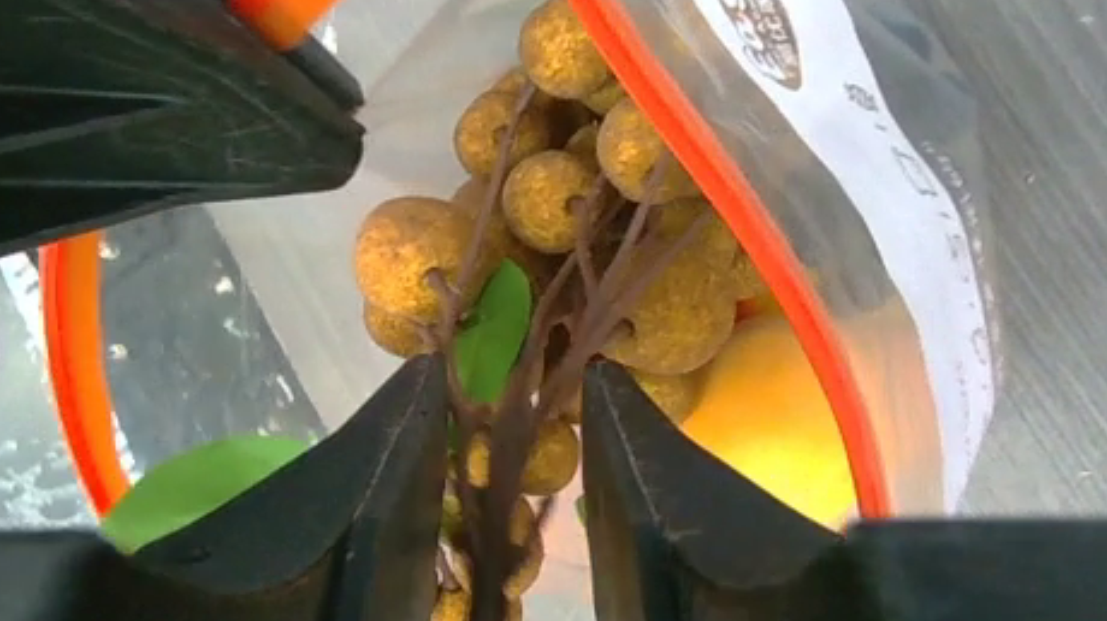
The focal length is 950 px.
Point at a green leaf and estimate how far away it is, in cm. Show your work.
Position in the image: (487, 345)
Edges: (465, 390), (525, 272)
Span in the image = √((525 - 465)² + (390 - 272)²) = 132 px
Actual span ≈ 2.4 cm
Distance = focal length · actual span / span in the image = 950 · 2.4 / 132 = 17.3 cm
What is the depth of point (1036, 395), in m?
0.326
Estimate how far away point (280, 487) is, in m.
0.090
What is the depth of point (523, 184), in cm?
17.3
